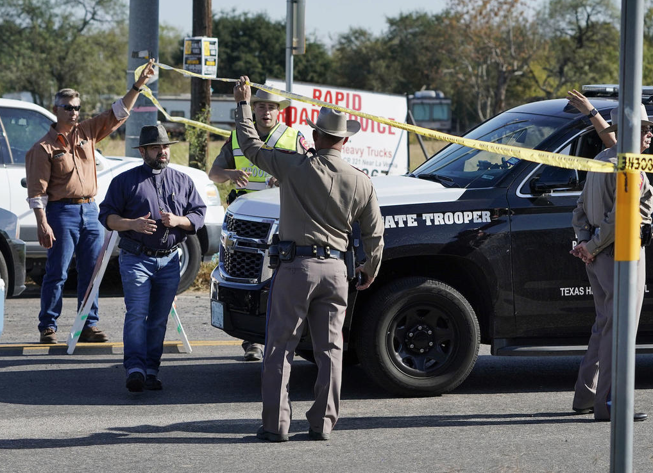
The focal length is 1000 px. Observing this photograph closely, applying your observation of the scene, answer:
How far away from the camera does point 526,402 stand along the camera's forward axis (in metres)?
6.86

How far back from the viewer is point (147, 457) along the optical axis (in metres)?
5.44

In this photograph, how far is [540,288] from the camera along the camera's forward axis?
22.0 feet

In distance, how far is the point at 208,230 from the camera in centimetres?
1127

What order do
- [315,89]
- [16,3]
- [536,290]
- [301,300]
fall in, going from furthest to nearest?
[16,3] → [315,89] → [536,290] → [301,300]

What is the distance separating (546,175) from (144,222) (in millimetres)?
2733

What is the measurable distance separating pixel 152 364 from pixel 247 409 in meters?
0.84

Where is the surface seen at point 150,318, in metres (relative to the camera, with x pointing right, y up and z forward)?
(-1.23, -0.58, 6.99)

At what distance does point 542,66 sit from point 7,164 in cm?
5924

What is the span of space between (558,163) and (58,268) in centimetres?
481

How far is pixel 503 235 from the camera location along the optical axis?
663cm

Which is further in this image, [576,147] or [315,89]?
[315,89]

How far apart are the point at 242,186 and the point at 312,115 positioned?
5.99 meters

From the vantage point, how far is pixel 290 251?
5623 mm

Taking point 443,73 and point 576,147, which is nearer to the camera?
point 576,147

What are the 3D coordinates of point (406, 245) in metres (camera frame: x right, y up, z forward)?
(0.52, -0.06, 6.54)

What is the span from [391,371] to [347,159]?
24.3 ft

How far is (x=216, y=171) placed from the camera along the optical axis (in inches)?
298

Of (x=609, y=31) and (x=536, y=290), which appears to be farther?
(x=609, y=31)

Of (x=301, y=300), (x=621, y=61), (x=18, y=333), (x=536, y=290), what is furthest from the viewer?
(x=18, y=333)

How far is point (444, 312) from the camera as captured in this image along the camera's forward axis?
668cm

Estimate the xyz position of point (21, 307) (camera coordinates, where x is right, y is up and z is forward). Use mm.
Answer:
(-3153, -739, 10318)

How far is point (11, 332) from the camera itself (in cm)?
898
